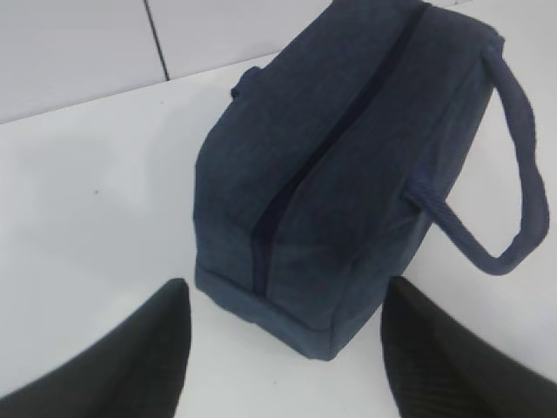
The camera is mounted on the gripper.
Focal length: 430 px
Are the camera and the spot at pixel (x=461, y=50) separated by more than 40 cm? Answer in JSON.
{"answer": false}
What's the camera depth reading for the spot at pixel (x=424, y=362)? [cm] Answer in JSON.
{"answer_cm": 9.0}
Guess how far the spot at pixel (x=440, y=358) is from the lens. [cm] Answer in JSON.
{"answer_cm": 8.1}
